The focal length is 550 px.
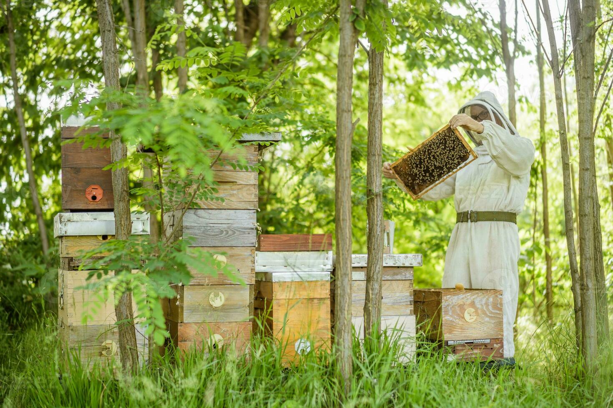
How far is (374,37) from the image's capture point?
2691 millimetres

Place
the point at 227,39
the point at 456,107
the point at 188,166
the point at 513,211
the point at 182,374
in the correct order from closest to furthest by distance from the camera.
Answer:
the point at 188,166 < the point at 182,374 < the point at 513,211 < the point at 227,39 < the point at 456,107

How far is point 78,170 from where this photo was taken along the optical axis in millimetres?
3322

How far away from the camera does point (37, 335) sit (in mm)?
4121

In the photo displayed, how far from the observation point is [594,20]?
10.9 ft

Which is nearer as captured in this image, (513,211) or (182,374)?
(182,374)

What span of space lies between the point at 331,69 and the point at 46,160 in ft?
15.0

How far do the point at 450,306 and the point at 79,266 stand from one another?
211 cm

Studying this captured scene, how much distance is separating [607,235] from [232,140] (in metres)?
4.85

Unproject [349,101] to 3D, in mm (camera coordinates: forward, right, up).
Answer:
(2584, 204, 486)

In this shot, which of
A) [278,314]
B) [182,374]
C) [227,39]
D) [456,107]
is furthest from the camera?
[456,107]

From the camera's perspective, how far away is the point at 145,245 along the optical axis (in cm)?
263

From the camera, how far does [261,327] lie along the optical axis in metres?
2.96

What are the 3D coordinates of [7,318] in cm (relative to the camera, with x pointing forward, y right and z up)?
(521, -285, -109)

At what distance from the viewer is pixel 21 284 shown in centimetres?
557

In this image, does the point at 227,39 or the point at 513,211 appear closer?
the point at 513,211

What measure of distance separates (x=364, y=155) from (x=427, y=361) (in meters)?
3.61

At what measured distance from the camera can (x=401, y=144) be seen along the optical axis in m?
10.4

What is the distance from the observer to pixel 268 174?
298 inches

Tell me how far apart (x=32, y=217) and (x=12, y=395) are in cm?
417

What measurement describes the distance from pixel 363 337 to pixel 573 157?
404 cm

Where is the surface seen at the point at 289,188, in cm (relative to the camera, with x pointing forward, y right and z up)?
(767, -24, 21)
